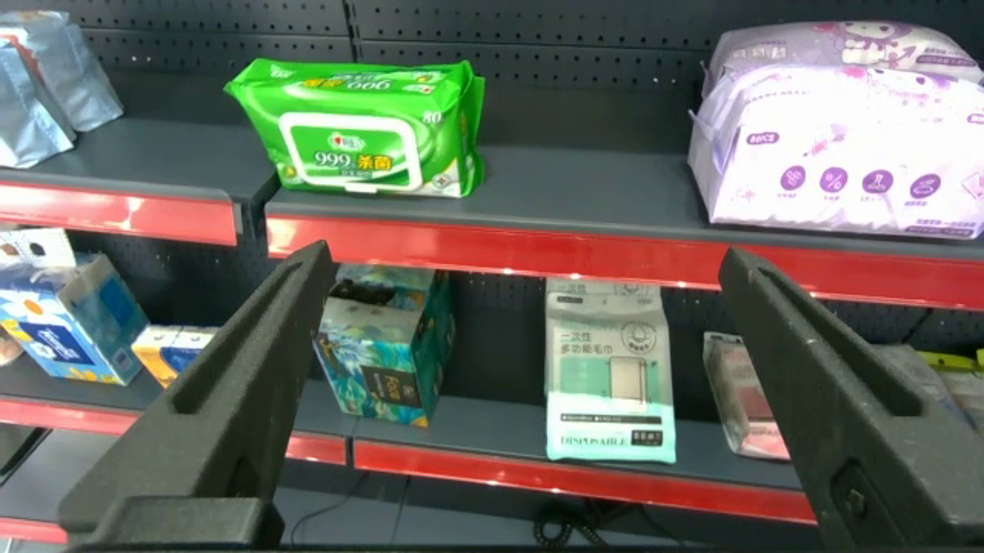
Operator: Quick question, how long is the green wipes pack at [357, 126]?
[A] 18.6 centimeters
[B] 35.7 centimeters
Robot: A
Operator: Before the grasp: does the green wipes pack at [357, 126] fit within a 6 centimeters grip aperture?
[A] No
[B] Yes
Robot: A
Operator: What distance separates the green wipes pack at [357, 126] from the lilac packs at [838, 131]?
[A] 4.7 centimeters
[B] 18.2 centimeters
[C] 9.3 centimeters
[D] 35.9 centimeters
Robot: D
